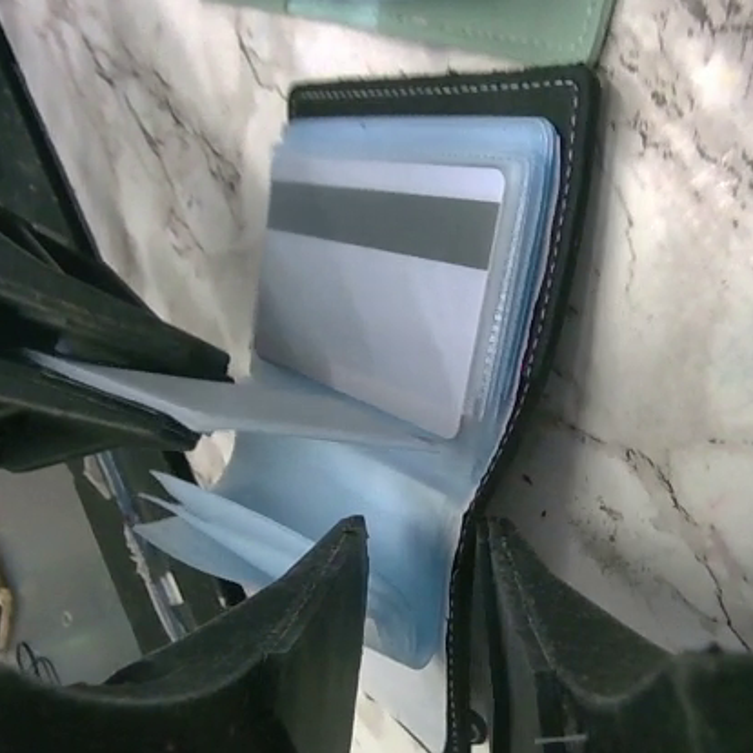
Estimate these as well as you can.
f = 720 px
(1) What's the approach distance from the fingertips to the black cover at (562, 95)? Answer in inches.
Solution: 2.0 inches
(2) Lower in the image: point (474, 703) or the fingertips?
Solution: point (474, 703)
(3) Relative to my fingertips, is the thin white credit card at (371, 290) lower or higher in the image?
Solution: higher
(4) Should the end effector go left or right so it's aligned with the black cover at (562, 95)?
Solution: right
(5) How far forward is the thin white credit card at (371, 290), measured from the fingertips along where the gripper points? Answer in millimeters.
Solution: 50 millimeters
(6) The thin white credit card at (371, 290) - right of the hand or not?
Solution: no
